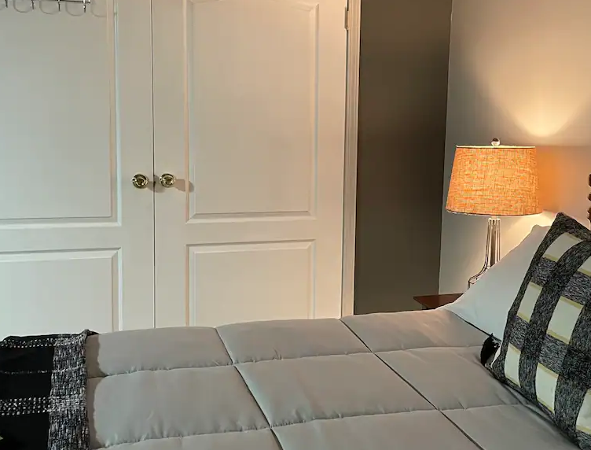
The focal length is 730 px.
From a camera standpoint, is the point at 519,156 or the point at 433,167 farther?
the point at 433,167

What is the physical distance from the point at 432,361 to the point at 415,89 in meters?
2.07

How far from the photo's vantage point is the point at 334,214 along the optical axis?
3.63 m

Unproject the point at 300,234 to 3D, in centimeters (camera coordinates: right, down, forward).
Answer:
(3, 4, 361)

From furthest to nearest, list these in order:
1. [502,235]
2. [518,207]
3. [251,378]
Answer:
[502,235] > [518,207] > [251,378]

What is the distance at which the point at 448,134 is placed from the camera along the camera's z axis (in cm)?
368

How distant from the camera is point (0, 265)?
10.8 ft

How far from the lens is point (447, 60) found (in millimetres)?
3661

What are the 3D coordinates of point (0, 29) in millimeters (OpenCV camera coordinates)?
(-1228, -818, 3155)

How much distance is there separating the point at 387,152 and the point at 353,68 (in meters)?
0.45

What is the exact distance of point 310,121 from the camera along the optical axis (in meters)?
3.55

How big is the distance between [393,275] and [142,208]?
4.27 ft

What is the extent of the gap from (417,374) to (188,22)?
2168 millimetres

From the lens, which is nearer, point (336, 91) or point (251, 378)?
point (251, 378)

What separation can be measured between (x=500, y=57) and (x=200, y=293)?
1.77 meters

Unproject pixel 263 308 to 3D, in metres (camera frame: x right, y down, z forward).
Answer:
(-0.15, 0.41, 3.61)

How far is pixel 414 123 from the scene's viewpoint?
12.0 feet

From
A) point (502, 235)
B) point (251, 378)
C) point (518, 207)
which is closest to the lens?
point (251, 378)

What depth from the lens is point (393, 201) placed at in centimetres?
370

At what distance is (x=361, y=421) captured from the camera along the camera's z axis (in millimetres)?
1526

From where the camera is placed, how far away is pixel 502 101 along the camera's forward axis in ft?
10.4

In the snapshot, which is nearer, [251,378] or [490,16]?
[251,378]

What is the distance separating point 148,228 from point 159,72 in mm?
707
